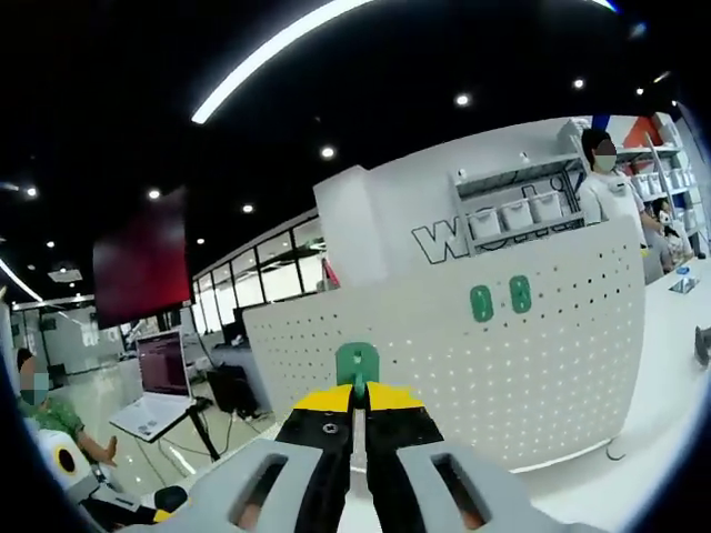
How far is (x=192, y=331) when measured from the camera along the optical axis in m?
4.865

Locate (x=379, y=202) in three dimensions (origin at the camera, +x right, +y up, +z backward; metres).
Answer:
(0.257, 0.910, -2.884)

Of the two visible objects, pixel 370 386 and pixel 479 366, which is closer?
pixel 370 386

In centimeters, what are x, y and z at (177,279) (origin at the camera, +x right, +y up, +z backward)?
(-49.4, -1.4, -49.9)

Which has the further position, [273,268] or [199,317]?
[199,317]

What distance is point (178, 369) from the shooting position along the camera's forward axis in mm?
548

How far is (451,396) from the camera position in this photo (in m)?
0.274

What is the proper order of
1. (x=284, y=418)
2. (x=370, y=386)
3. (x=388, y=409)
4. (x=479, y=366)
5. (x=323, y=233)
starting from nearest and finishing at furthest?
(x=388, y=409)
(x=370, y=386)
(x=479, y=366)
(x=284, y=418)
(x=323, y=233)

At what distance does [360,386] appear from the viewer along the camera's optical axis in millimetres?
113

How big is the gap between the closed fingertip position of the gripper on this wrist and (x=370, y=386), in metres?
0.024

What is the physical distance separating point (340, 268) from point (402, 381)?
259.9cm

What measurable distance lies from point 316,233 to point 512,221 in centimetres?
300.8

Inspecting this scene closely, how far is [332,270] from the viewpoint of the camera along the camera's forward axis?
2869 millimetres

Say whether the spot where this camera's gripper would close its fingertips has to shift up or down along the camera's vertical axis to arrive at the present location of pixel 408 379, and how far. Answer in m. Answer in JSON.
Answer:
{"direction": "down", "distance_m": 0.092}

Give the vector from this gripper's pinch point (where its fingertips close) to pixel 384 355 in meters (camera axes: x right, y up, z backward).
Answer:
(0.025, -0.060, -0.188)

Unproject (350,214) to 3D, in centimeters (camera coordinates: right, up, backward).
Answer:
(-10.5, 71.9, -278.4)

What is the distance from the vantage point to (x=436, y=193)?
255.4cm

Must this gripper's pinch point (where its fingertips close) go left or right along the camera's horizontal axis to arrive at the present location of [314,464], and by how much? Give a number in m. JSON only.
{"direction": "left", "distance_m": 0.023}

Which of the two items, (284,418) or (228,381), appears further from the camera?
(228,381)

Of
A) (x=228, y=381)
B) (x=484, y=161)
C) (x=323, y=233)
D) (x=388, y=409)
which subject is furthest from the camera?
(x=323, y=233)

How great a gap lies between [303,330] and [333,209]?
8.815 feet

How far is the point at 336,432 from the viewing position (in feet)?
0.215

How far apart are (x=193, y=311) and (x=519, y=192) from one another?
725.0cm

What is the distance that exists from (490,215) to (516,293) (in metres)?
1.973

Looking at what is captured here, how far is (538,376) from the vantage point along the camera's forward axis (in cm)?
21.8

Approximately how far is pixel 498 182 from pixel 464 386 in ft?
7.804

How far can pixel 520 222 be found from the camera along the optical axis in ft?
5.611
